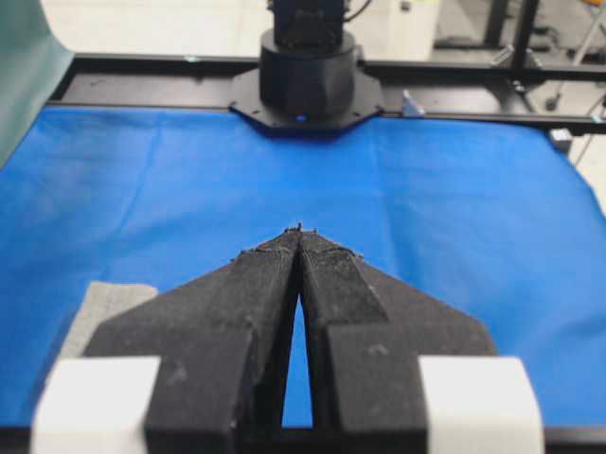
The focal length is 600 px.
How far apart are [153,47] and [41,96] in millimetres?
1576

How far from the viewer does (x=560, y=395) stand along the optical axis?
9.0cm

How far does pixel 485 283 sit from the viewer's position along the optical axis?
11.7 centimetres

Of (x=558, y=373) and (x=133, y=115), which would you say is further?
(x=133, y=115)

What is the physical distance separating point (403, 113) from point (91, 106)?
0.39 metres

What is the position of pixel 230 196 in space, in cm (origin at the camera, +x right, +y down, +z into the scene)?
(-6.3, -2.7, 61.2)

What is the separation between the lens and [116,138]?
696 mm

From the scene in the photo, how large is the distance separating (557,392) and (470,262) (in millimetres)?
42

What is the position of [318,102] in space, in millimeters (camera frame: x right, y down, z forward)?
(31, -143, 717)

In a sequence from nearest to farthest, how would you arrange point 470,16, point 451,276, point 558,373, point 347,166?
point 558,373
point 451,276
point 347,166
point 470,16

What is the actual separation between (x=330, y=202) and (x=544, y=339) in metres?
0.51

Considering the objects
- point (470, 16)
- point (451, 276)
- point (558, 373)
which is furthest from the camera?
point (470, 16)

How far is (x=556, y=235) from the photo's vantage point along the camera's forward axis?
0.57 meters

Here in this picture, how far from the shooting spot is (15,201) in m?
0.60

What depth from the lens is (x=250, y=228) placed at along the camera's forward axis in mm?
571

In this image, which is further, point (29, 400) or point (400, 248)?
point (400, 248)

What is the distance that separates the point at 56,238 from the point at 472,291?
50.1 centimetres

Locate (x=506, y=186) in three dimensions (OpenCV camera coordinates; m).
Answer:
(0.224, -0.038, 0.630)

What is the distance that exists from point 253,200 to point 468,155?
0.25m

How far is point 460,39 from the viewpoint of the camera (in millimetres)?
2733

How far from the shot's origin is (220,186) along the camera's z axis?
0.62 meters

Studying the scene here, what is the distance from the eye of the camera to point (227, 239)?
557 millimetres

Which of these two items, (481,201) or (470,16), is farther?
(470,16)
